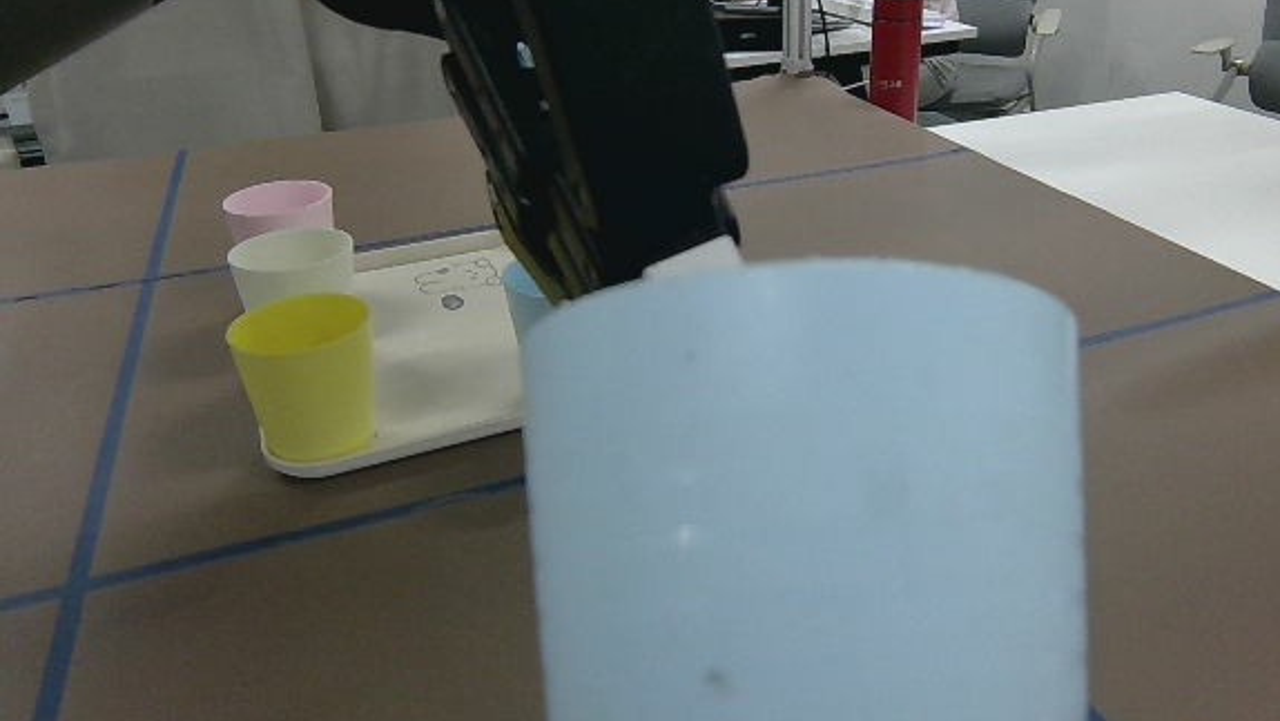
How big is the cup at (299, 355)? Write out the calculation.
Actual span ≈ 9.6 cm
Edges: (297, 298), (305, 461)
Span in pixels = √((305 − 297)² + (461 − 298)²) = 163 px
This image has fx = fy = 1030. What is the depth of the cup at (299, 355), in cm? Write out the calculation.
Distance = focal length × actual span ÷ span in pixels = 1030 × 9.6 ÷ 163 = 60.7 cm
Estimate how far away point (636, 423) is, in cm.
14.0
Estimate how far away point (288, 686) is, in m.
0.445
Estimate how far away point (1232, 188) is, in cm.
128.8
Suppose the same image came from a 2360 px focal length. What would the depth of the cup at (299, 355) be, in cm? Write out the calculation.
Distance = focal length × actual span ÷ span in pixels = 2360 × 9.6 ÷ 163 = 139.0 cm
